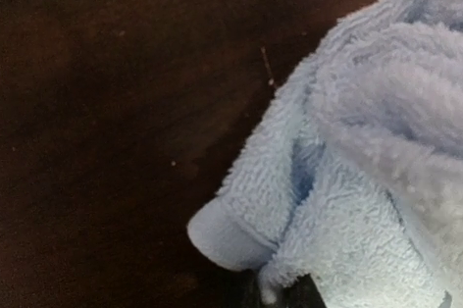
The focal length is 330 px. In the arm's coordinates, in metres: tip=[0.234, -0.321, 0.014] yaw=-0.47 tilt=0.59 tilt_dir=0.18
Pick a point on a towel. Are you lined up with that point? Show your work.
Towel: at (438, 144)
Where the gripper would land: (273, 284)
Gap right in the picture ≈ 0.030 m
Gap up in the picture ≈ 0.047 m
Picture right, in the arm's axes = (cos(yaw), sin(yaw)) = (cos(-0.47), sin(-0.47)) = (0.892, -0.453)
Picture up, in the arm's axes = (-sin(yaw), cos(yaw)) = (0.453, 0.892)
Move = gap right * picture right + gap up * picture up = 0.030 * (0.892, -0.453) + 0.047 * (0.453, 0.892) = (0.048, 0.028) m
Goal = tip + move = (0.234, -0.321) + (0.048, 0.028) = (0.282, -0.293) m
Length of the move = sqrt(0.048^2 + 0.028^2) = 0.056 m
Lined up (within 0.02 m)? 0.056 >= 0.02, so no
